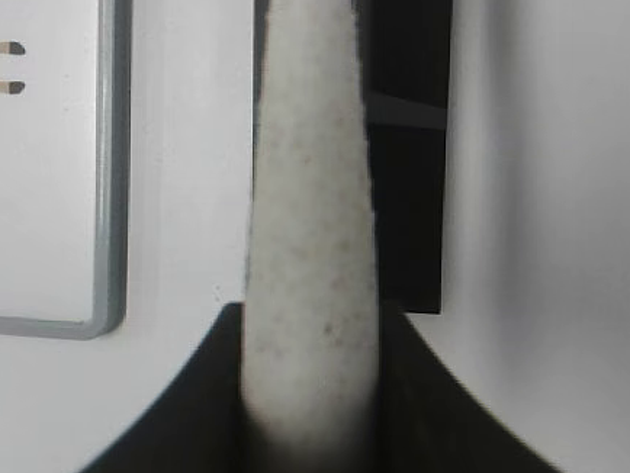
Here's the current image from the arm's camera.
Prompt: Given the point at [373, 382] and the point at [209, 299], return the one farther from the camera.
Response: the point at [209, 299]

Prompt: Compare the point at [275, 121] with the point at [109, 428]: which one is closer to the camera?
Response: the point at [275, 121]

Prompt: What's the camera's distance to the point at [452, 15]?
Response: 27.9 centimeters

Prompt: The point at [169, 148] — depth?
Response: 30.0 centimeters

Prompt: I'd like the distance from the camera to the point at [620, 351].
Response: 29.0 centimeters

